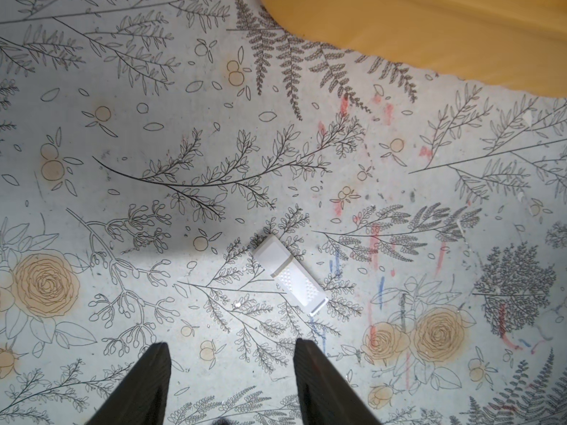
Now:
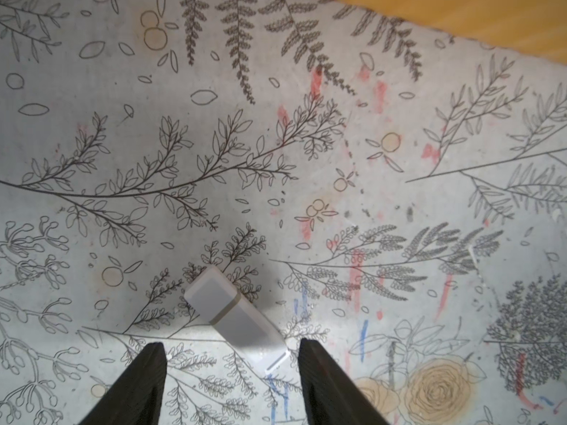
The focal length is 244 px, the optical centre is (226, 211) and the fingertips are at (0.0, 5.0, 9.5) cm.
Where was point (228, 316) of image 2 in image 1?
[284, 272]
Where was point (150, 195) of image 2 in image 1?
[229, 184]
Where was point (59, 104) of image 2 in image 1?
[170, 123]
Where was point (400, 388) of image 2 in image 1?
[410, 331]
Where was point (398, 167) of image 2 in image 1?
[402, 163]
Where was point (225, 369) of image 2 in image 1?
[279, 314]
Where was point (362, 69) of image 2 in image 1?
[375, 95]
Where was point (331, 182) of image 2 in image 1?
[355, 174]
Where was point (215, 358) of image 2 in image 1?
[272, 306]
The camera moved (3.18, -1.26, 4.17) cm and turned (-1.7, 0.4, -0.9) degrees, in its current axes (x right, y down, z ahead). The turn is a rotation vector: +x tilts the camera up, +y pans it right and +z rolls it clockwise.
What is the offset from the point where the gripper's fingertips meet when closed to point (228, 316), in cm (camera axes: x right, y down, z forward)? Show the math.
In image 1: (284, 272)
Lens distortion: small
Corrected for the turn = (284, 272) rotated by (1.7, -0.4, 0.9) degrees = (281, 265)
Shift in x = 281 − 228 = 53 px
Pixels from centre = 281 − 226 = 55 px
Depth = (focal length × move right − pixels from centre × move ahead) ÷ shift = (244 × 3.18 − 55 × 4.17) ÷ 53 = (775.92 − 229.35) ÷ 53 = 546.57 ÷ 53 = 10.3 cm
Right of the camera ≈ 0.1 cm
Down from the camera ≈ 4.1 cm
Offset = (right, down, depth) − fingertips = (0.1, 4.1, 10.3) − (0.0, 5.0, 9.5) = (0.1, -0.9, 0.8) cm
Would closing now pinch that exact spot? maybe
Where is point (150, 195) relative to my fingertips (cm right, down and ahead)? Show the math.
In image 1: (229, 184)
Lens distortion: small
Corrected for the turn = (229, 184) rotated by (1.7, -0.4, 0.9) degrees = (228, 177)
Shift in x = 228 − 150 = 78 px
Pixels from centre = 228 − 226 = 2 px
Depth = (focal length × move right − pixels from centre × move ahead) ÷ shift = (244 × 3.18 − 2 × 4.17) ÷ 78 = (775.92 − 8.34) ÷ 78 = 767.58 ÷ 78 = 9.8 cm
Right of the camera = (x − centre x) × depth ÷ focal length = (150 − 226) × 9.8 ÷ 244 = -3.1 cm
Down from the camera = (y − centre y) × depth ÷ focal length = (195 − 211) × 9.8 ÷ 244 = -0.6 cm
Offset = (right, down, depth) − fingertips = (-3.1, -0.6, 9.8) − (0.0, 5.0, 9.5) = (-3.1, -5.6, 0.3) cm
Would closing now pinch that exact spot? no
